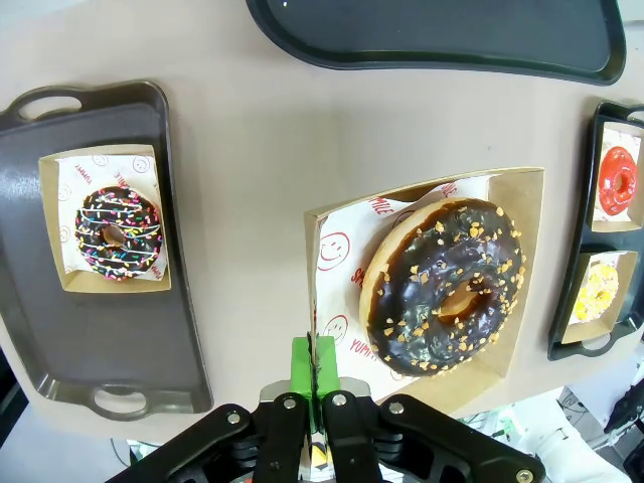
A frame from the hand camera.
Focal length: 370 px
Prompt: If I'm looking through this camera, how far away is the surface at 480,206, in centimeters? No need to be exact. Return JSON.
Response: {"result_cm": 15}

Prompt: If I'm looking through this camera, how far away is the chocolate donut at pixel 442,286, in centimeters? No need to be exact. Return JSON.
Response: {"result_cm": 14}

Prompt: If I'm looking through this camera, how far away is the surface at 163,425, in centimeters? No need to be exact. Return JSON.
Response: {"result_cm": 45}

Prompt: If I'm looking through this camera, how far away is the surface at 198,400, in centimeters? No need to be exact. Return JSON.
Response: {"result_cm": 42}

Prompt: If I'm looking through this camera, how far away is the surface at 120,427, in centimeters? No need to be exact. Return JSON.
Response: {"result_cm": 44}

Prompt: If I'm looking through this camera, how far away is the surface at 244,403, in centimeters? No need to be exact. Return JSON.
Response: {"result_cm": 45}

